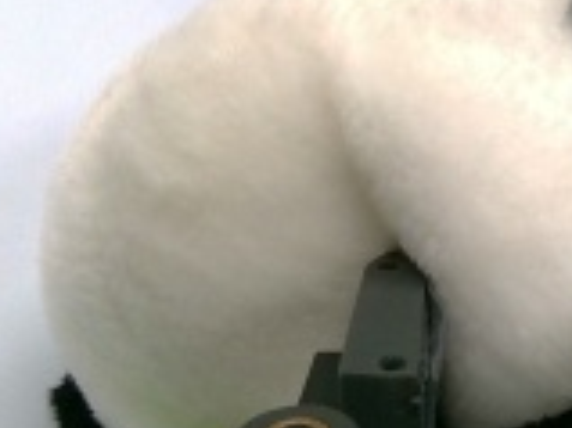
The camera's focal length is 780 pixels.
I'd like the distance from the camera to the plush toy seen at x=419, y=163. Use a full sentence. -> The plush toy seen at x=419, y=163 has a depth from the camera of 88 mm.
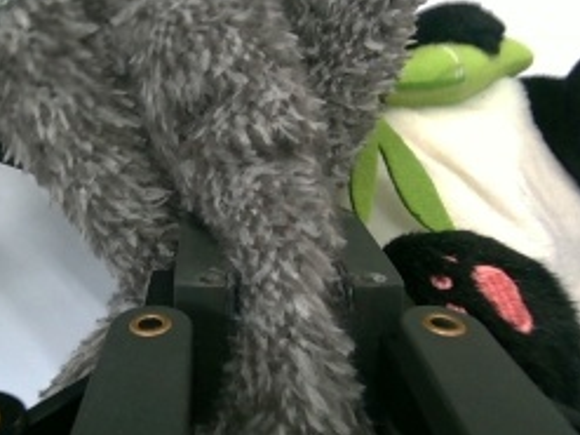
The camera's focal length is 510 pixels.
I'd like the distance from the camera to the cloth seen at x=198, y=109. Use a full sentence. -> The cloth seen at x=198, y=109 has a depth from the camera of 90 mm.
